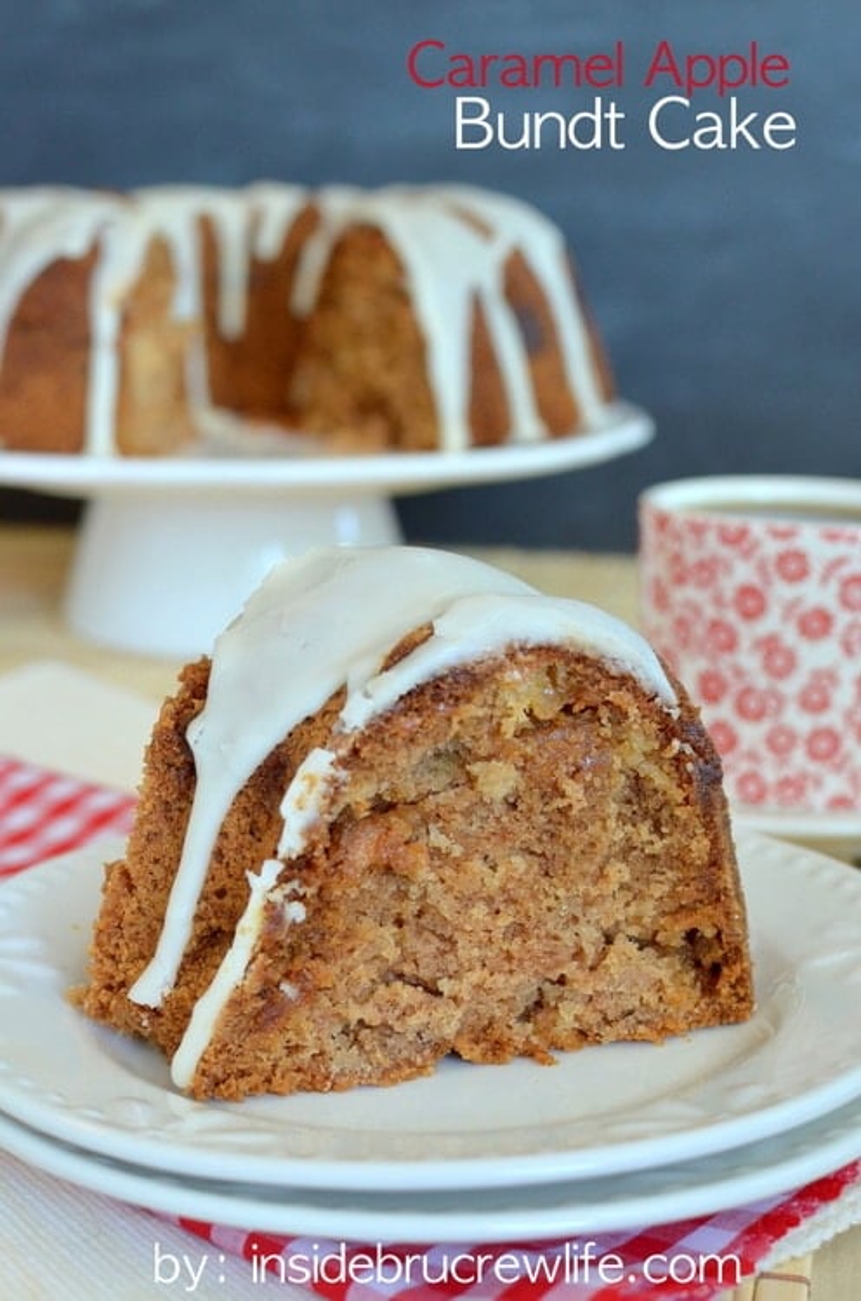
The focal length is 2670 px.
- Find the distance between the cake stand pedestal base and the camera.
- The depth is 93.7 centimeters.
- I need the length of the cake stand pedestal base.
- Approximately 12.0 centimeters.
